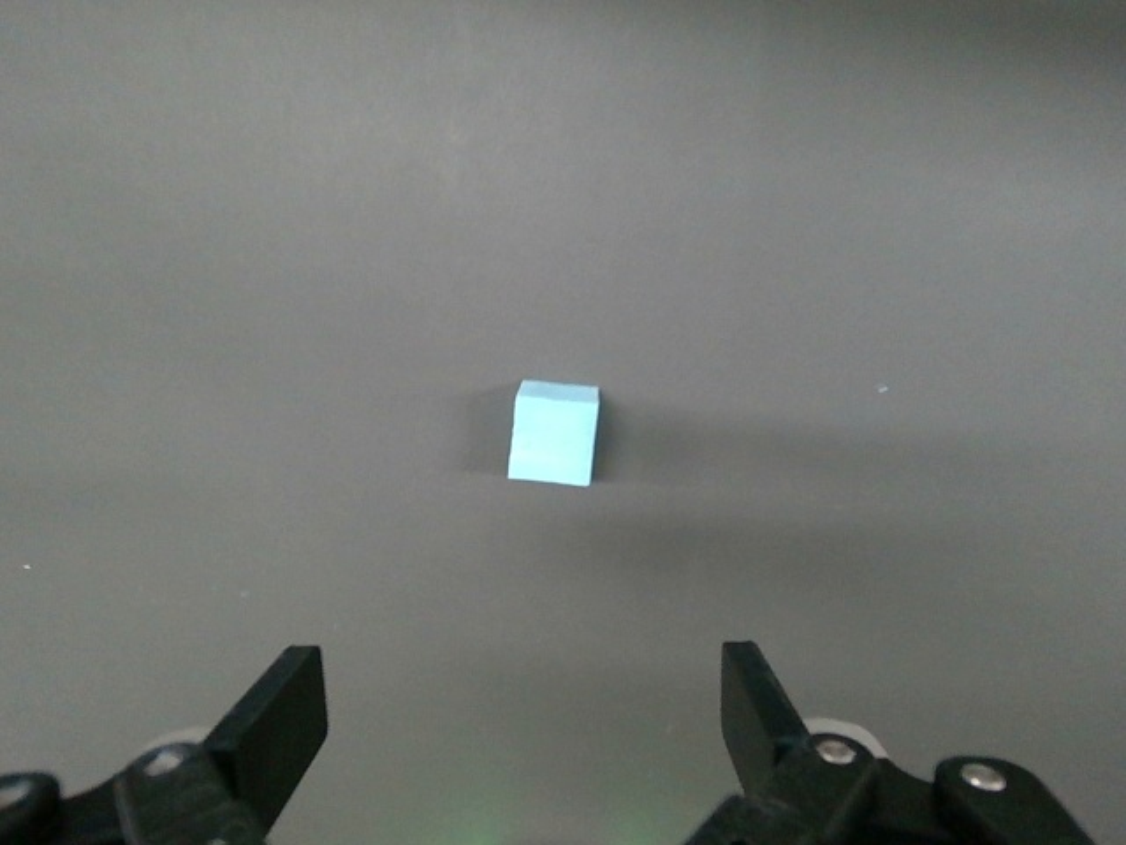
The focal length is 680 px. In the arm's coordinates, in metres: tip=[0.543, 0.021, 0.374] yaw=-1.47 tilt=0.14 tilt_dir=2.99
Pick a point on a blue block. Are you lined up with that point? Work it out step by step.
Blue block: at (556, 414)
Spot straight below the gripper: (568, 420)
Offset right in the picture ≈ -0.008 m
Offset up in the picture ≈ 0.005 m
Picture right, in the arm's axes = (cos(yaw), sin(yaw)) = (cos(-1.47), sin(-1.47)) = (0.101, -0.995)
Picture up, in the arm's axes = (-sin(yaw), cos(yaw)) = (0.995, 0.101)
Move = offset right · picture right + offset up · picture up = -0.008 · (0.101, -0.995) + 0.005 · (0.995, 0.101) = (0.004, 0.008) m
Goal = tip + move = (0.543, 0.021) + (0.004, 0.008) = (0.547, 0.029) m
Length of the move = √(0.004² + 0.008²) = 0.009 m
Lined up (within 0.02 m)? 0.009 < 0.02, so yes
